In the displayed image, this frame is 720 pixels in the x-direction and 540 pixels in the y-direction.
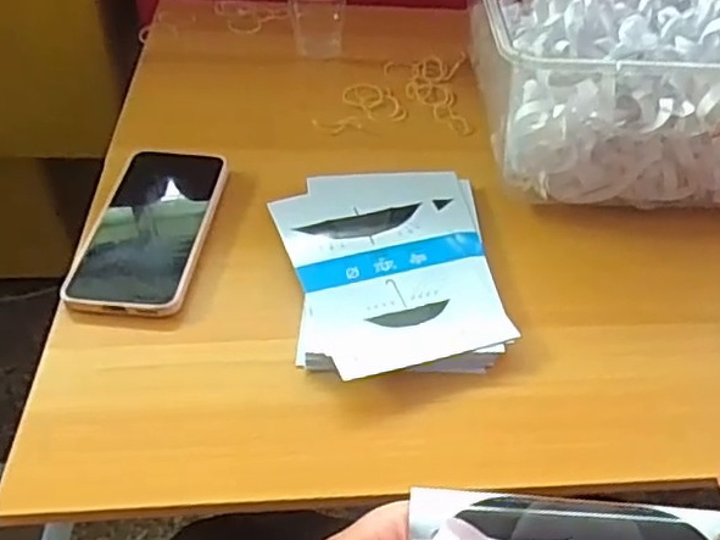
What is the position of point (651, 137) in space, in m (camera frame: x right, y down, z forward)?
(0.213, -0.097, 0.520)

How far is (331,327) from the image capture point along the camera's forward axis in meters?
0.469

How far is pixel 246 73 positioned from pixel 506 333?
388 millimetres

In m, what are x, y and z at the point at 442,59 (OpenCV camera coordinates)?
(0.085, -0.213, 0.741)

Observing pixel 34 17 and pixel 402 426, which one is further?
pixel 34 17

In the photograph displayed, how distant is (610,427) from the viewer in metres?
0.446

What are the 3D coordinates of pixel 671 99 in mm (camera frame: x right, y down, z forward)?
(218, -119, 495)

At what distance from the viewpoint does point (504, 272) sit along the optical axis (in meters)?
0.523

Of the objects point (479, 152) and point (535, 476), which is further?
point (479, 152)

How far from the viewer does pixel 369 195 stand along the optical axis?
56.8 centimetres

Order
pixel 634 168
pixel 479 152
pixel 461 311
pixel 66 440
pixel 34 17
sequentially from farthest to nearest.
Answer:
pixel 34 17 → pixel 479 152 → pixel 634 168 → pixel 461 311 → pixel 66 440

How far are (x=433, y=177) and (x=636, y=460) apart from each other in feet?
0.887

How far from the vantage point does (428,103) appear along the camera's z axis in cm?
68.4

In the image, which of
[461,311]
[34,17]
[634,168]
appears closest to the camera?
[461,311]

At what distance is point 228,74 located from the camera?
70.5cm

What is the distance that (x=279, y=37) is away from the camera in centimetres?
77.5

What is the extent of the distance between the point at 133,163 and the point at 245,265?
0.464ft

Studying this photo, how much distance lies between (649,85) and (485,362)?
23.7 centimetres

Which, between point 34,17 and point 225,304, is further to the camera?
point 34,17

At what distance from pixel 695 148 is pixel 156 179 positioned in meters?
0.406

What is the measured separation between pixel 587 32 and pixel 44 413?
448mm

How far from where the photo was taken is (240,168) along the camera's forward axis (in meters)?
0.598

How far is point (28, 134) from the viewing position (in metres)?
0.961
